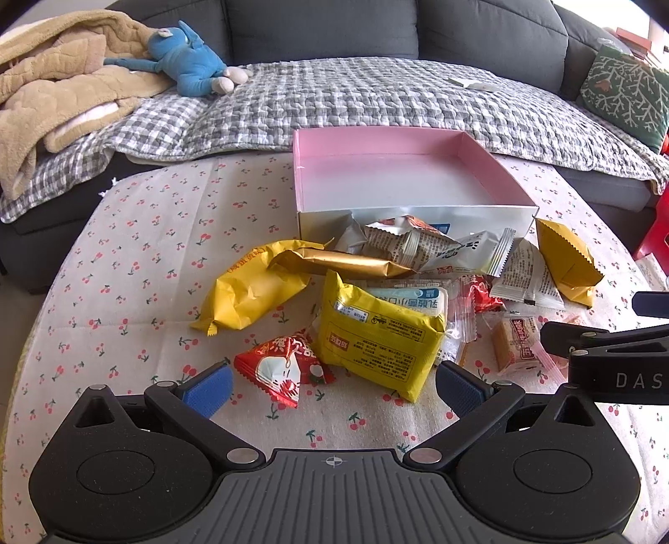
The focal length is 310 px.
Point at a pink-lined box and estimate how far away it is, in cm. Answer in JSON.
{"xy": [370, 174], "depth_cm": 37.9}
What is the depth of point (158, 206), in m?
0.357
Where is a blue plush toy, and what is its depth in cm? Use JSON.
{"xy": [180, 52], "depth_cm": 52.5}
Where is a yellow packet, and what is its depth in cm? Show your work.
Location: (386, 342)
Edge pixels: (320, 315), (433, 361)
Apparent span = √((433 − 320)² + (361 − 315)²) = 122 px
Actual span ≈ 7.8 cm
Depth = focal length × actual span / apparent span = 310 × 7.8 / 122 = 19.8 cm
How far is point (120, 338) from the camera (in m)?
0.235
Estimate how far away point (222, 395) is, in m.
0.123
